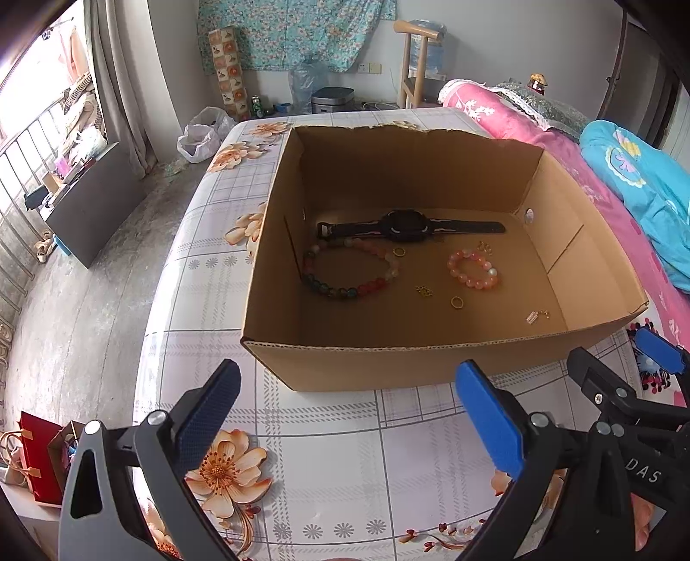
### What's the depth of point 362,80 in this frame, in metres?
1.506 m

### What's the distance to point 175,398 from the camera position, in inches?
7.6 in

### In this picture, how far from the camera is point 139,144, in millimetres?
1119 mm

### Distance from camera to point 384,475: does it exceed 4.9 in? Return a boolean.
true

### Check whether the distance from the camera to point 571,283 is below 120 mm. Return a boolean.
false

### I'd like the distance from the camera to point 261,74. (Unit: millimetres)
1387 mm

